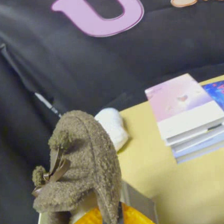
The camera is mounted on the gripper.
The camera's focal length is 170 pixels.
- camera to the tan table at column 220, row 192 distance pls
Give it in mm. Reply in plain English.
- About 283 millimetres from the camera.
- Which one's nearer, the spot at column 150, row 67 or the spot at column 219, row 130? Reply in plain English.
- The spot at column 219, row 130 is closer.
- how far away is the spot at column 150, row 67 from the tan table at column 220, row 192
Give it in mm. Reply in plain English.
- Close to 647 millimetres.
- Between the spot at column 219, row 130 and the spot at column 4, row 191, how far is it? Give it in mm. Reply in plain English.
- Straight line: 678 millimetres.
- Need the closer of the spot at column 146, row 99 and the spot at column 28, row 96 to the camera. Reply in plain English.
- Pretty sure it's the spot at column 28, row 96.
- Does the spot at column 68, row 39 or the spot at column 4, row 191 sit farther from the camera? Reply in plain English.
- The more distant is the spot at column 68, row 39.
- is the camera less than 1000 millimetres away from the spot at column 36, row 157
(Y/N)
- Y
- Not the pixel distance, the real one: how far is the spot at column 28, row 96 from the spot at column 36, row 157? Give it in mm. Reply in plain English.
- It comes to 318 millimetres.
